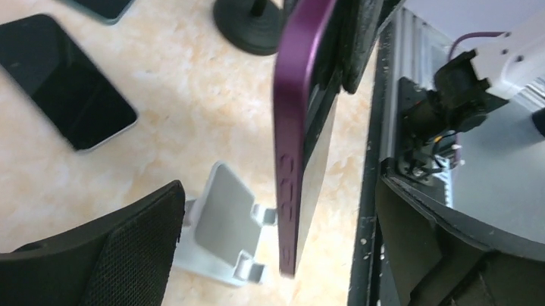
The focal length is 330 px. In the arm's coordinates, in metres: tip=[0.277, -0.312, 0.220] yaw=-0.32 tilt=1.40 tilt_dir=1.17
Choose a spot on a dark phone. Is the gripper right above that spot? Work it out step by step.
Dark phone: pixel (52, 70)
Spot straight below the gripper: (222, 238)
Error right in the picture: about -0.164 m
Error up in the picture: about 0.159 m
Picture right, in the arm's axes = (cos(yaw), sin(yaw)) = (cos(-0.32), sin(-0.32)) = (0.949, -0.315)
Picture up, in the arm's axes = (-sin(yaw), cos(yaw)) = (0.315, 0.949)
Move = error right * picture right + error up * picture up = -0.164 * (0.949, -0.315) + 0.159 * (0.315, 0.949) = (-0.106, 0.203) m
Goal = tip + move = (0.277, -0.312) + (-0.106, 0.203) = (0.171, -0.109) m
Distance to move = sqrt((-0.106)^2 + 0.203^2) = 0.229 m
Lined up (within 0.02 m)? 0.229 >= 0.02, so no
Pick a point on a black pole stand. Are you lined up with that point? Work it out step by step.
Black pole stand: pixel (249, 17)
Spot straight below the gripper: (222, 238)
Error right in the picture: about 0.024 m
Error up in the picture: about 0.318 m
Picture right, in the arm's axes = (cos(yaw), sin(yaw)) = (cos(-0.32), sin(-0.32)) = (0.949, -0.315)
Picture up, in the arm's axes = (-sin(yaw), cos(yaw)) = (0.315, 0.949)
Move = error right * picture right + error up * picture up = 0.024 * (0.949, -0.315) + 0.318 * (0.315, 0.949) = (0.123, 0.294) m
Goal = tip + move = (0.277, -0.312) + (0.123, 0.294) = (0.400, -0.018) m
Distance to move = sqrt(0.123^2 + 0.294^2) = 0.319 m
Lined up (within 0.02 m)? 0.319 >= 0.02, so no
